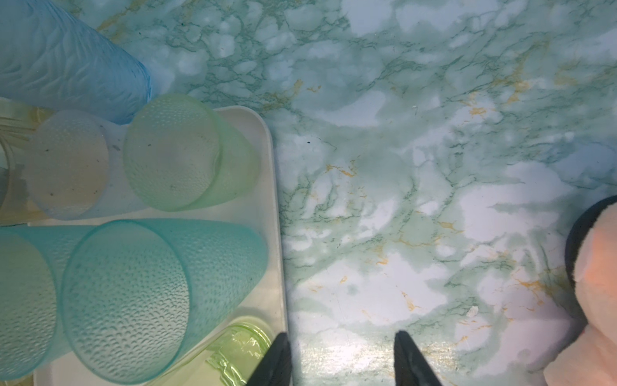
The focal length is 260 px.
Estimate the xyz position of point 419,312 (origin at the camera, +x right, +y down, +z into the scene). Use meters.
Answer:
(0.097, 0.096, 0.214)

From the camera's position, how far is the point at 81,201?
0.668ft

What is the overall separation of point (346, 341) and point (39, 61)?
0.299 m

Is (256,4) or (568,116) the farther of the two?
(256,4)

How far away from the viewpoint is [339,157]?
0.782ft

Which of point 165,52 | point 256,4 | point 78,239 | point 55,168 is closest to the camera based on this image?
point 78,239

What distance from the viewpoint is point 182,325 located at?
0.450ft

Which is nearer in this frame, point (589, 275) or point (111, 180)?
point (589, 275)

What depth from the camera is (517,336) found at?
19.3 centimetres

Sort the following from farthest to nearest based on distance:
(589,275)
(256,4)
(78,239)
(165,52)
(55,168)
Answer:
1. (165,52)
2. (256,4)
3. (55,168)
4. (78,239)
5. (589,275)

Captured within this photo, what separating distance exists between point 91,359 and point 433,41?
0.311 meters

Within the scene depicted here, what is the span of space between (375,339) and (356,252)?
2.83 inches

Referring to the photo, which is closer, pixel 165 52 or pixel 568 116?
pixel 568 116

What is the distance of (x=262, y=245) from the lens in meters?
0.241

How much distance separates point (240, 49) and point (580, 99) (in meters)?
0.303

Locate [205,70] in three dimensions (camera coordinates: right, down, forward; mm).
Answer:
(-101, -115, 279)

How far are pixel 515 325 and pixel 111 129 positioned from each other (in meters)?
0.338

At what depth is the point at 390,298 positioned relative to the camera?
0.221 m

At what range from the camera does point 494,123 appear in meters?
0.204

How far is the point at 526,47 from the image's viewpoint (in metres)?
0.200

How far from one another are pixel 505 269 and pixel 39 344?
309 millimetres

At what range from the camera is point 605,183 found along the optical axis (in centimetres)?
18.0

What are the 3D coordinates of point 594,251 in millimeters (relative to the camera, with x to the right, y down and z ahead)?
(164, 32, 131)
